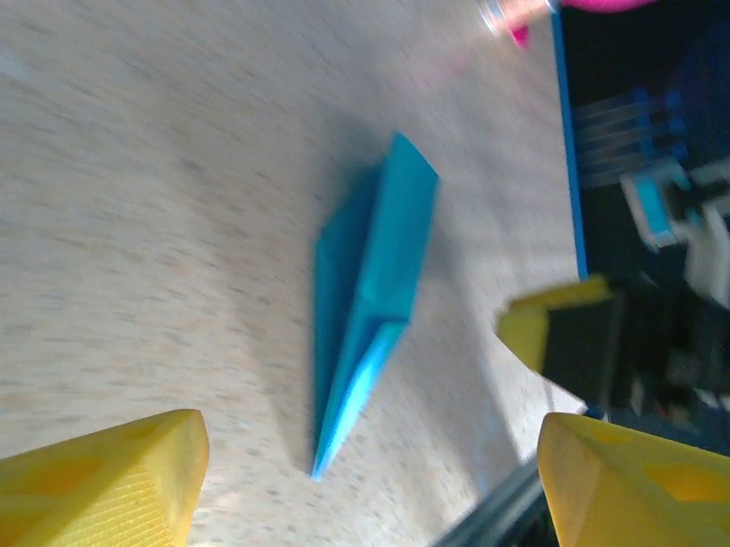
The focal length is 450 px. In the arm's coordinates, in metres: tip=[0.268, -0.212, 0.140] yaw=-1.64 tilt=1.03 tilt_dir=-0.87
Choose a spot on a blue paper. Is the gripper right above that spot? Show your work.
Blue paper: at (371, 245)
Spot straight below the gripper: (122, 392)
Gap right in the image ≈ 0.109 m
Gap up in the image ≈ 0.074 m
Image right, in the arm's axes = (cos(yaw), sin(yaw)) = (cos(-1.64), sin(-1.64)) = (-0.069, -0.998)
Image up, in the arm's axes = (-sin(yaw), cos(yaw)) = (0.998, -0.069)
Move = gap right · image right + gap up · image up = 0.109 · (-0.069, -0.998) + 0.074 · (0.998, -0.069) = (0.066, -0.114) m
New position = tip + move = (0.268, -0.212) + (0.066, -0.114) = (0.334, -0.326) m
Distance to move = √(0.066² + (-0.114)²) = 0.132 m
Lined up (within 0.02 m)? 0.132 ≥ 0.02, so no
